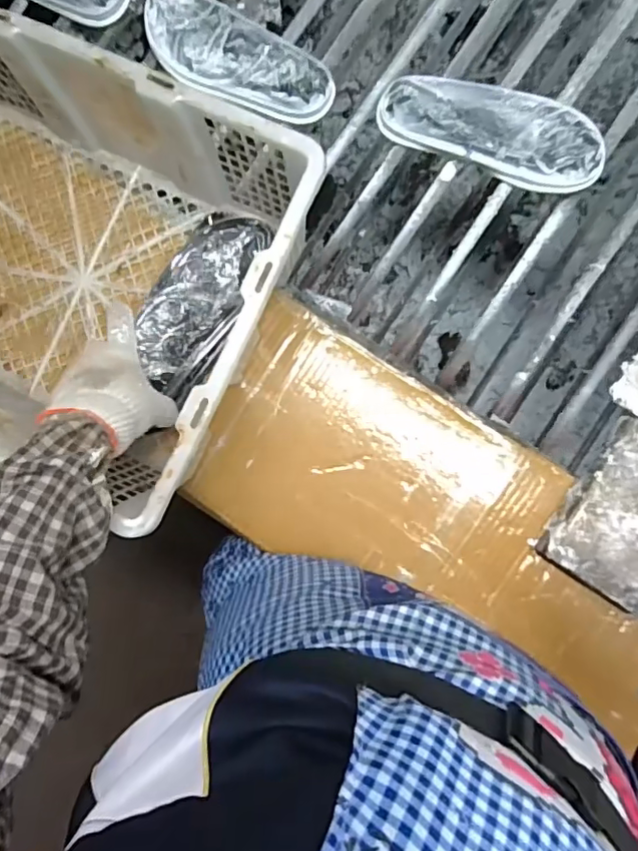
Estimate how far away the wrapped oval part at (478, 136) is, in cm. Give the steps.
Edge pixels: (377, 104), (605, 160)
Actual size ≈ 26.2 cm
Apparent size = √((605 - 377)² + (160 - 104)²) = 235 px
Focal length ≈ 560 px
Depth = focal length · actual size / apparent size = 560 · 26.2 / 235 = 62.4 cm
